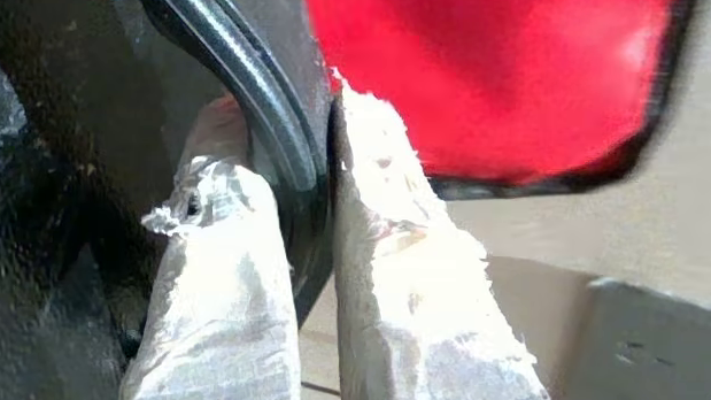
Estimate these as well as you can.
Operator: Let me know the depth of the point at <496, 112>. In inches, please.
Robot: 10.8 inches or so.
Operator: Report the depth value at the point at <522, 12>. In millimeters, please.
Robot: 245 millimeters.
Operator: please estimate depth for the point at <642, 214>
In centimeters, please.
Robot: About 32.3 centimeters.
